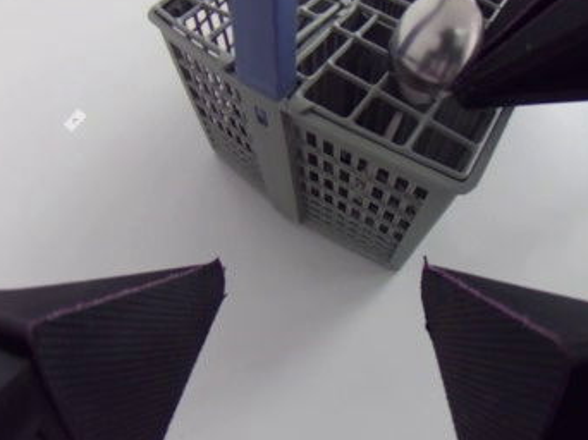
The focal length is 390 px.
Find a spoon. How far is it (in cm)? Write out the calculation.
Location: (437, 38)
Edge pixels: (399, 21), (466, 65)
Size in pixels = √((466 - 399)² + (65 - 21)²) = 80 px
True size ≈ 2.4 cm
Depth = focal length · true size / size in pixels = 390 · 2.4 / 80 = 11.7 cm
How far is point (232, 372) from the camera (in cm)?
18.6
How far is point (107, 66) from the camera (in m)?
0.285
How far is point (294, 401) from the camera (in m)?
0.180
